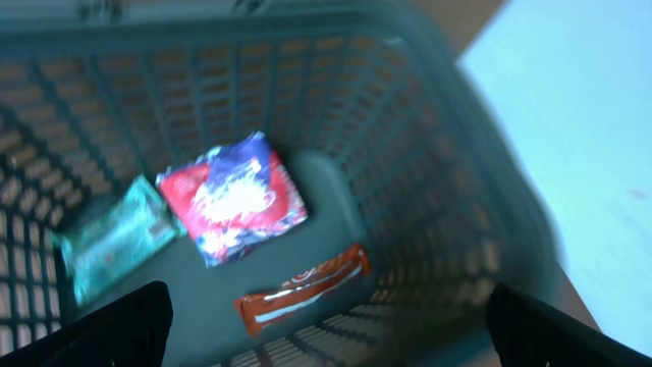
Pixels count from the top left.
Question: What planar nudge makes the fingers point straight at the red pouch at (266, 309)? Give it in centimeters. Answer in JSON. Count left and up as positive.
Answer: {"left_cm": 7.3, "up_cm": -23.2}

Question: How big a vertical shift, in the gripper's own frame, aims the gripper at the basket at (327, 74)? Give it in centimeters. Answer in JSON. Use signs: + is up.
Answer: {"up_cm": 2.4}

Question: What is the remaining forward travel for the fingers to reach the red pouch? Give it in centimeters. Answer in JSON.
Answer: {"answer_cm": 21.4}

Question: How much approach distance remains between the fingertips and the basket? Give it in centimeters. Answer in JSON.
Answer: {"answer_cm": 28.2}

